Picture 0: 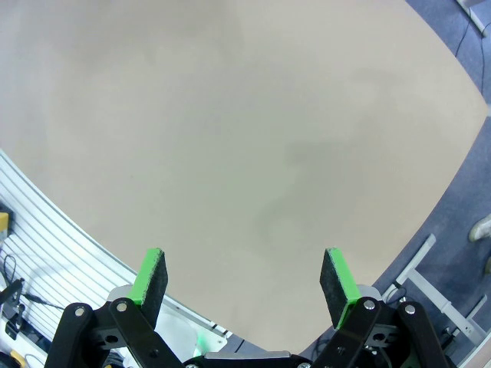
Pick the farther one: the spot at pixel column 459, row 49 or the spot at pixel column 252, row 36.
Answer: spot at pixel column 459, row 49
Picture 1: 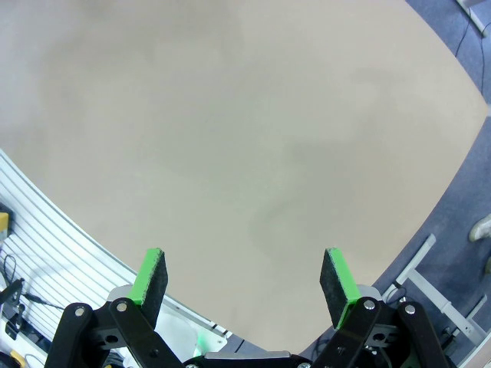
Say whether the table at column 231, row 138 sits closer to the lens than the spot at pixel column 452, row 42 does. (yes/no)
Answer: Yes.
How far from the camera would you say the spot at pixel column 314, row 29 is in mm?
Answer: 332
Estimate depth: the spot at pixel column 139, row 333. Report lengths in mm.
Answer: 76
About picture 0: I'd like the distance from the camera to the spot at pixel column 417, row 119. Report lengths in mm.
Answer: 357
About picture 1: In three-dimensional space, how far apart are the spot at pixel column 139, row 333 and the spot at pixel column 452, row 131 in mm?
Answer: 490
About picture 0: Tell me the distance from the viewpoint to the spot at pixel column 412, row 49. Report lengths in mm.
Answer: 336
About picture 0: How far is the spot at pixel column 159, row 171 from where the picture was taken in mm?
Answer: 368
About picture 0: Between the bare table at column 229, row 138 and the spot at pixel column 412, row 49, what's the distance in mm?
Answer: 315
